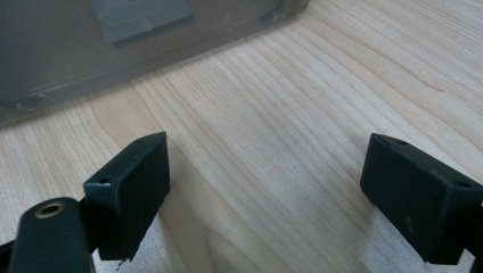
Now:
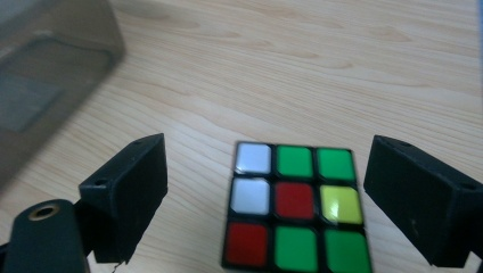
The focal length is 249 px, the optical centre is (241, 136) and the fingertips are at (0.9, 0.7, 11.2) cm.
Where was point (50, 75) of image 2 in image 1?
out of view
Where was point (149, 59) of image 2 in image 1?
[368, 8]
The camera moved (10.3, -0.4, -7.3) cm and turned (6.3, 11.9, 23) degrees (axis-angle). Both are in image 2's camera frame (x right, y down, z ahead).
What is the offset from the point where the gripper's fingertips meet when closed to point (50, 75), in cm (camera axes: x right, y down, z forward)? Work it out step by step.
In image 1: out of view, so can't triangulate
Depth by eye ≈ 23.6 cm
Right of the camera ≈ -18.3 cm
Down from the camera ≈ -5.8 cm
Offset = (right, down, depth) − fingertips = (-18.3, -5.8, 23.6) − (0.9, 0.7, 11.2) = (-19.2, -6.5, 12.4) cm
Is that point where the fingertips would close? no
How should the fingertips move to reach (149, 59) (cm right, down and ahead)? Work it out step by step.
In image 1: (368, 8)
Lens distortion: small
Without the rotation = (368, 8) rotated by (-6.3, -11.9, -23) degrees = (258, 21)
Disparity in x = 258 − 149 = 109 px
Pixels from centre = 258 − 241 = 17 px
Depth = (focal length × move right − pixels from centre × move ahead) ÷ disparity = (249 × 10.3 − 17 × (-7.3)) ÷ 109 = (2564.7 − (-124.1)) ÷ 109 = 2688.8 ÷ 109 = 24.7 cm
Right of the camera = (x − centre x) × depth ÷ focal length = (149 − 241) × 24.7 ÷ 249 = -9.1 cm
Down from the camera = (y − centre y) × depth ÷ focal length = (59 − 136) × 24.7 ÷ 249 = -7.6 cm
Offset = (right, down, depth) − fingertips = (-9.1, -7.6, 24.7) − (0.9, 0.7, 11.2) = (-10.0, -8.3, 13.5) cm
Is that point where the fingertips would close? no
